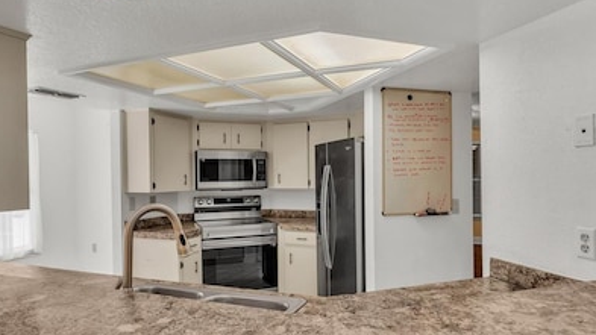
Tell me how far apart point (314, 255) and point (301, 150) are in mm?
1169

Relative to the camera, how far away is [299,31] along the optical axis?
170 centimetres

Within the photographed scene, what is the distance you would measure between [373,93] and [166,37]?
5.26 ft

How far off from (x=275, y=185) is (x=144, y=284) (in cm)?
298

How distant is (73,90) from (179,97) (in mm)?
806

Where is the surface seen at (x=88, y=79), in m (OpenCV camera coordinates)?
(-1.37, -0.57, 2.63)

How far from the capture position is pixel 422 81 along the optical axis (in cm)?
274

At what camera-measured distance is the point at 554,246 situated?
1.53 metres

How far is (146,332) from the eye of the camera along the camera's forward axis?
892 millimetres

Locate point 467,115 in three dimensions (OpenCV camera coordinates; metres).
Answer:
(1.33, -0.40, 3.05)

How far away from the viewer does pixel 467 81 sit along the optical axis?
271 cm

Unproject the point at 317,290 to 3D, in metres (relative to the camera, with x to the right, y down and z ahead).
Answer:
(0.20, 1.20, 3.80)

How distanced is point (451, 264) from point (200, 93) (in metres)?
2.52

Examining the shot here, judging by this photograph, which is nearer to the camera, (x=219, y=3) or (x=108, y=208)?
(x=219, y=3)

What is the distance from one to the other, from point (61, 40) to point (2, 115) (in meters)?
0.44

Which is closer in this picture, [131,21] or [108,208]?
[131,21]

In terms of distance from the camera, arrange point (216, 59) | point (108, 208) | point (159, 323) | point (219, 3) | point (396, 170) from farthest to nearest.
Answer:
point (108, 208) > point (396, 170) > point (216, 59) > point (219, 3) > point (159, 323)

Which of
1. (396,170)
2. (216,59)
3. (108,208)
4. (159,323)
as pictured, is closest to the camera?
(159,323)

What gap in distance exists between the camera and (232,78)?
2.83 meters

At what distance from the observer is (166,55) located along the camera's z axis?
203 cm

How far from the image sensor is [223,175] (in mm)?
4260

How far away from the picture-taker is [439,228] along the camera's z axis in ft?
9.87

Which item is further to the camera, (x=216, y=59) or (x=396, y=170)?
(x=396, y=170)
